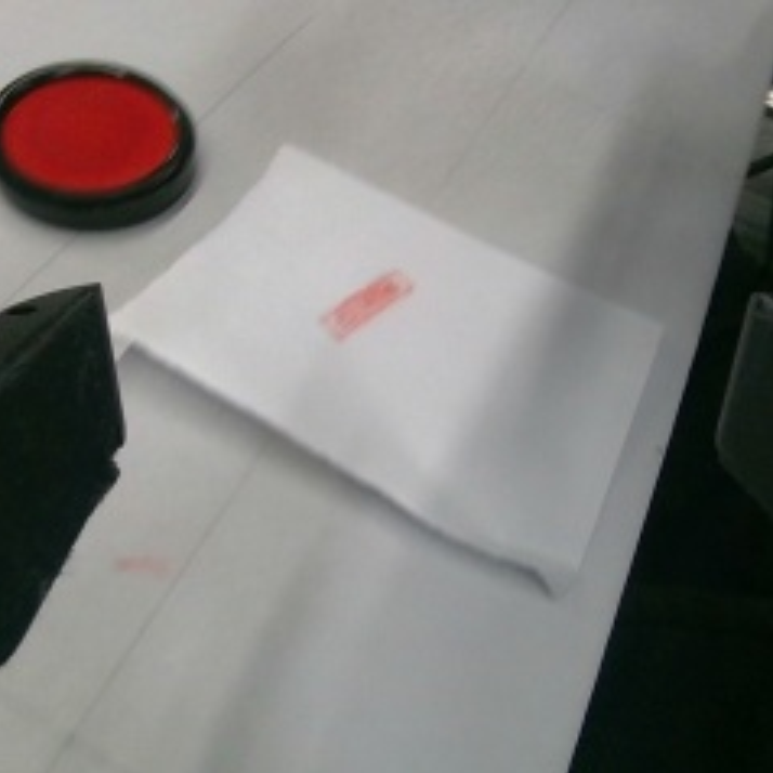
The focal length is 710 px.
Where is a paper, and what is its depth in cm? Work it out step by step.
Position in the image: (401, 391)
Edge pixels: (197, 246), (616, 461)
Apparent span = sqrt((616 - 197)**2 + (461 - 246)**2) = 471 px
Real span ~ 15.2 cm
Distance = focal length * real span / apparent span = 710 * 15.2 / 471 = 22.9 cm
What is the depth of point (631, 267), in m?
0.265
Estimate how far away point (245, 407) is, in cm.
20.8
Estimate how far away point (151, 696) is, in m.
0.166
